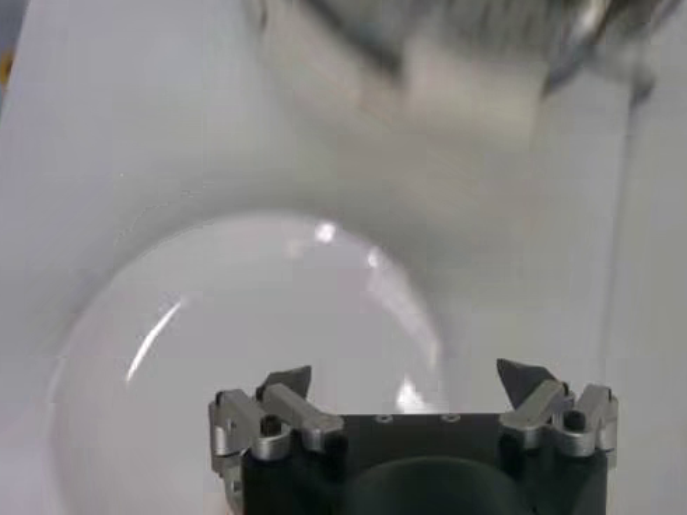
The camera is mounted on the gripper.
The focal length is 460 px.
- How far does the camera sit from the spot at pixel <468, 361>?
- It's about 455 millimetres away.
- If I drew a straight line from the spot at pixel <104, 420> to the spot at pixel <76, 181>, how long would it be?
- I get 186 millimetres.
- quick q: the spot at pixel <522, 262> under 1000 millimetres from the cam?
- Yes
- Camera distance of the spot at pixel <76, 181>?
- About 378 millimetres from the camera.
